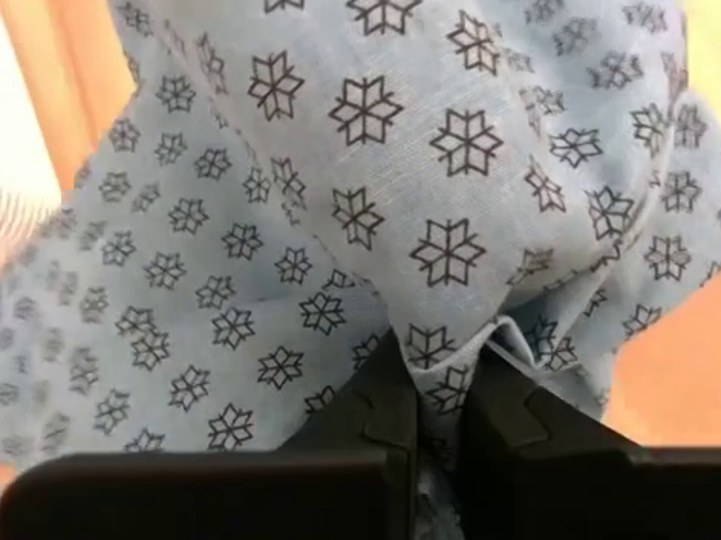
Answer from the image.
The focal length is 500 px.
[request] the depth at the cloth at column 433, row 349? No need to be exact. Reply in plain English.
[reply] Seen from the camera, the cloth at column 433, row 349 lies at a depth of 81 mm.
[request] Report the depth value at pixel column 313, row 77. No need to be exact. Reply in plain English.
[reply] The distance from the camera to pixel column 313, row 77 is 80 mm.
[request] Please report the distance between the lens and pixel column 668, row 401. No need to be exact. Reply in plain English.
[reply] Pixel column 668, row 401 has a depth from the camera of 153 mm.
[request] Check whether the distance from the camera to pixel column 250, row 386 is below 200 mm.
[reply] Yes
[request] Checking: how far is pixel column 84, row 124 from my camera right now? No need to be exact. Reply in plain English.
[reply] Along the camera's viewing axis, pixel column 84, row 124 is 273 mm out.
